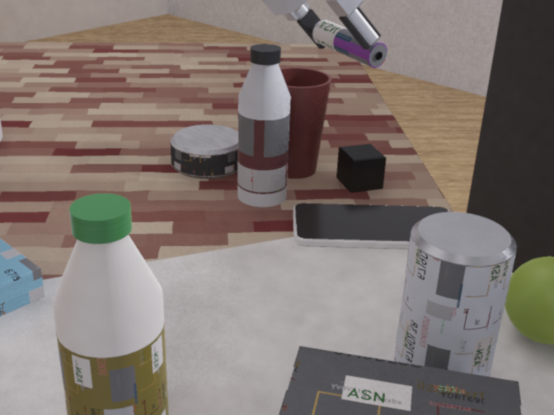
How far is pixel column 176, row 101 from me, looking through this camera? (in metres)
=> 1.038 meters
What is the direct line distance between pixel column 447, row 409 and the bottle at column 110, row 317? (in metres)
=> 0.186 meters
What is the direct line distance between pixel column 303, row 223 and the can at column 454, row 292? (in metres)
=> 0.275 meters
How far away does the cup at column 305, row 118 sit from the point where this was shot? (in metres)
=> 0.780 meters
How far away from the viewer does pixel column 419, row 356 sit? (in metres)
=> 0.484 meters
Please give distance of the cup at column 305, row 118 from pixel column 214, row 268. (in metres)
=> 0.217 meters
